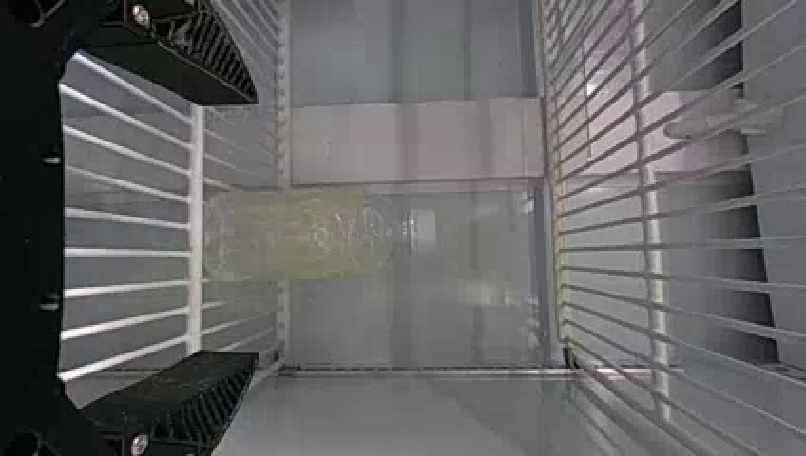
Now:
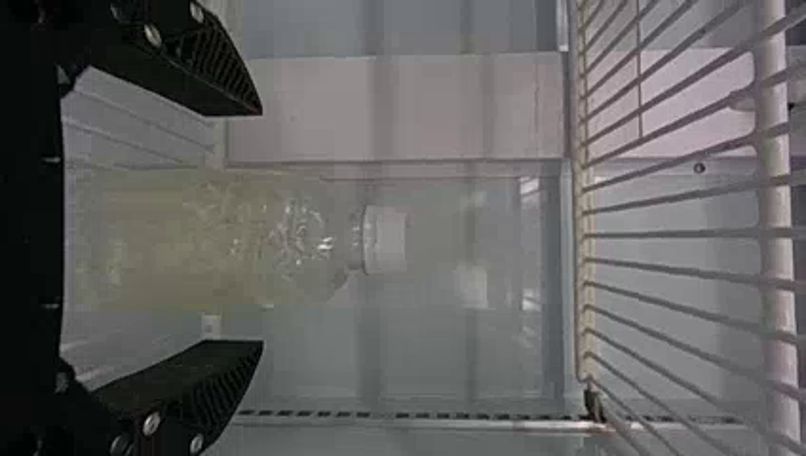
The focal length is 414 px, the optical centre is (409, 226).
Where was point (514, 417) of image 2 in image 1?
[511, 367]
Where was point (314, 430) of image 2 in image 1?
[362, 380]
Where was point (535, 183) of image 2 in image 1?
[524, 196]
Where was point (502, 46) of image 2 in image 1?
[495, 93]
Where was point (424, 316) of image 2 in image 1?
[441, 298]
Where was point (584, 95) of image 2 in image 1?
[556, 130]
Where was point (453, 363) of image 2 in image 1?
[464, 334]
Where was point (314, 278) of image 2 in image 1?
[377, 253]
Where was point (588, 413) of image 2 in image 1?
[566, 363]
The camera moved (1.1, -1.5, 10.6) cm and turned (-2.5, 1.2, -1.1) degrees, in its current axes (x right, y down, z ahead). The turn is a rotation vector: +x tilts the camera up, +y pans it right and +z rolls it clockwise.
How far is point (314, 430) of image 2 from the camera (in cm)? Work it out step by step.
Match in image 1: (362, 380)
Lens distortion: small
With the camera's turn undone = (362, 380) rotated by (2.5, -1.2, 1.1) degrees = (351, 359)
Shift in y = 359 − 430 = -71 px
Pixels from centre = 359 − 226 = 133 px
Depth = (focal length × move down − pixels from centre × move ahead) ÷ shift = (414 × (-1.5) − 133 × 10.6) ÷ (-71) = (-621 − 1409.8) ÷ (-71) = -2030.8 ÷ (-71) = 28.6 cm
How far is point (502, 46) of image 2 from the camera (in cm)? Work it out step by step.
Match in image 1: (495, 93)
Lens distortion: small
With the camera's turn undone = (495, 93) rotated by (2.5, -1.2, 1.1) degrees = (490, 75)
Shift in y = 75 − 46 = 29 px
Pixels from centre = 75 − 226 = -151 px
Depth = (focal length × move down − pixels from centre × move ahead) ÷ shift = (414 × (-1.5) − (-151) × 10.6) ÷ 29 = (-621 − (-1600.6)) ÷ 29 = 979.6 ÷ 29 = 33.8 cm
